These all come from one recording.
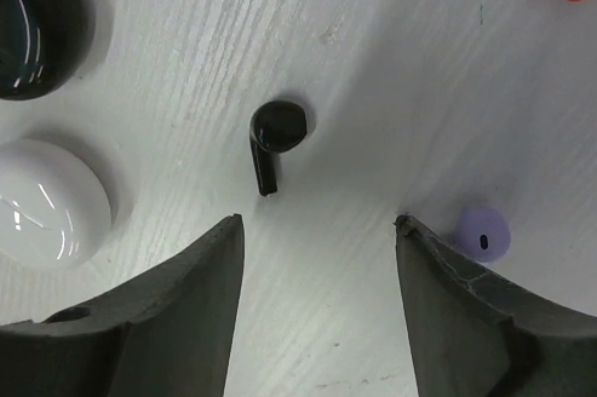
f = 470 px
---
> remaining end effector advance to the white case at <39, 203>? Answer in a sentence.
Along the gripper's pointing direction, the white case at <39, 203> lies ahead of the fingertips by 0.8 centimetres.
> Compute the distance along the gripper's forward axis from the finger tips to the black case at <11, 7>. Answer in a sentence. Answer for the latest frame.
The forward distance from the fingertips along the gripper's pointing direction to the black case at <11, 7> is 3.2 centimetres.
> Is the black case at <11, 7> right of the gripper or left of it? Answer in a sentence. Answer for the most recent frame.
To reach the black case at <11, 7>, the hand has to go left.
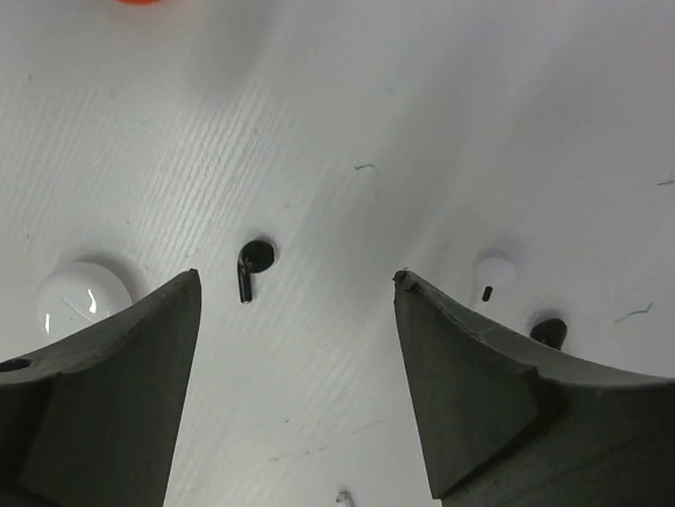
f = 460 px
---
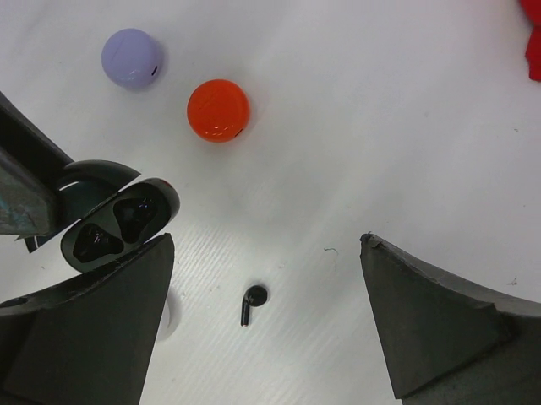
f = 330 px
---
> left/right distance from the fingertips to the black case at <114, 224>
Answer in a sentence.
The left/right displacement of the black case at <114, 224> relative to the tool tip is 5.3 centimetres left.
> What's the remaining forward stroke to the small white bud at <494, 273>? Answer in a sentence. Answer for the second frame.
Along where the gripper points, the separation between its tips and the small white bud at <494, 273> is 3.1 centimetres.
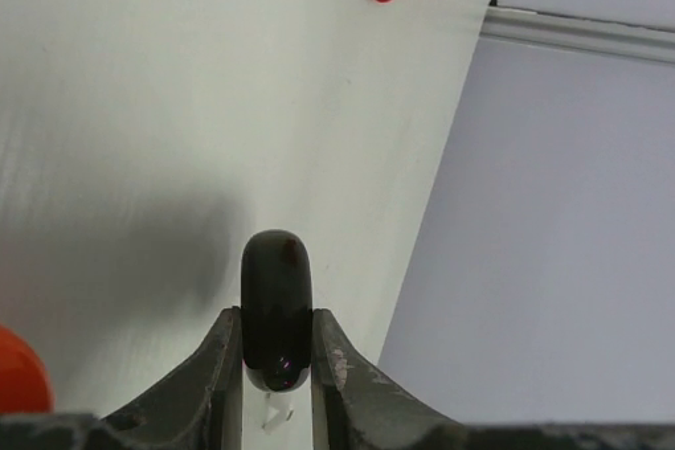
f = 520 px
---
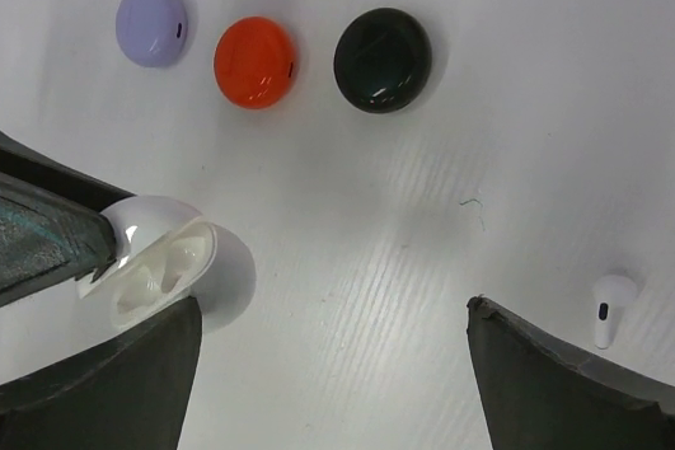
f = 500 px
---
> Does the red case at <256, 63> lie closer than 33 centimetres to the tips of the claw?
yes
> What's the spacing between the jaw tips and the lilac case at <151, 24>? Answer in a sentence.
Measured at the fingertips, my distance to the lilac case at <151, 24> is 23.9 centimetres.
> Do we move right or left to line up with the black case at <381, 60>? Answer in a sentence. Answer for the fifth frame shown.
Relative to the end effector, the black case at <381, 60> falls on the right.
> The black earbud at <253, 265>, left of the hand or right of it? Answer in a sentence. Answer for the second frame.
The side of the gripper that the black earbud at <253, 265> is on is the left.
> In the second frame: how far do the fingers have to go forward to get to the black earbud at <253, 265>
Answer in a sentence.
Depth-wise, along the approach, the black earbud at <253, 265> lies in front of the fingers by 3.9 centimetres.
